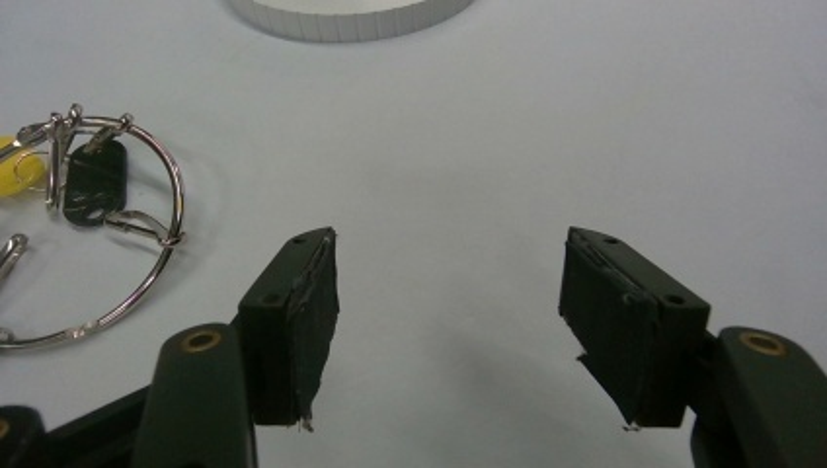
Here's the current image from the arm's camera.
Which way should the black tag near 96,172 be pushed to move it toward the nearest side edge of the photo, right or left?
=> left
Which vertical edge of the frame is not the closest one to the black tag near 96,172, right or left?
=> right
